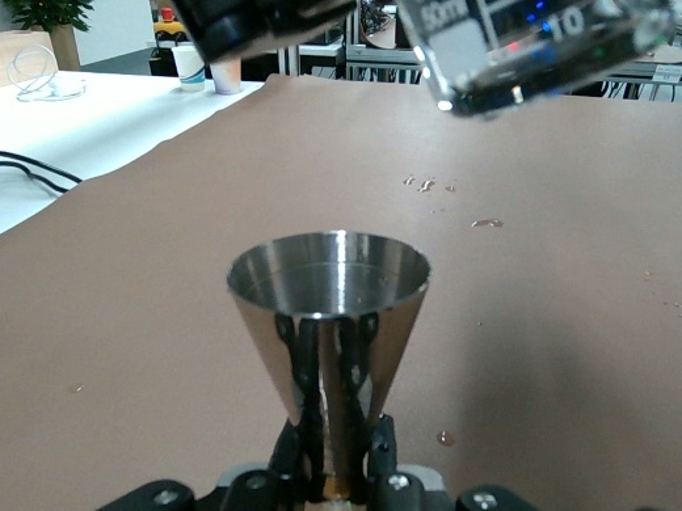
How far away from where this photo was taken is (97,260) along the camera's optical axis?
46.6cm

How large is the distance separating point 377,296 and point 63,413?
0.858 feet

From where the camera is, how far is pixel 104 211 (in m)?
0.56

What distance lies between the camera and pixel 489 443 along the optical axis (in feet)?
0.92

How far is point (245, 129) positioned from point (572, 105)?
65.0cm

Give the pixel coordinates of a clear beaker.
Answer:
(538,22)

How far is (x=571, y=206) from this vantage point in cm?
57.3

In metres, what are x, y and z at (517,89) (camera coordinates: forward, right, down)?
(0.163, 0.057, -0.054)

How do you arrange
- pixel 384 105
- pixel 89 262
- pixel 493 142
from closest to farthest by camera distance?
pixel 89 262 → pixel 493 142 → pixel 384 105

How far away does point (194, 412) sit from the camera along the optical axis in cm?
30.6

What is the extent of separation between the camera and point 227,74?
109.3 centimetres

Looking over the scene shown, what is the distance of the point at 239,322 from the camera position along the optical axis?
38.3cm

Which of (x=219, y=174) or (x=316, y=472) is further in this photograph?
(x=219, y=174)

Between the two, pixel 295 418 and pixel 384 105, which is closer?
pixel 295 418

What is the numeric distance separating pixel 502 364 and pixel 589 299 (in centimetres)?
12.2

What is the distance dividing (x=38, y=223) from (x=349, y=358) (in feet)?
1.73

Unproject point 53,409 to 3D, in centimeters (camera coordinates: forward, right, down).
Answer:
(30.9, -17.1, 9.2)

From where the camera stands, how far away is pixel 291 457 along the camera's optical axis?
0.13m

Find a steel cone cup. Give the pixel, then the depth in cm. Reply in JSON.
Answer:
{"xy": [327, 324], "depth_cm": 10.2}
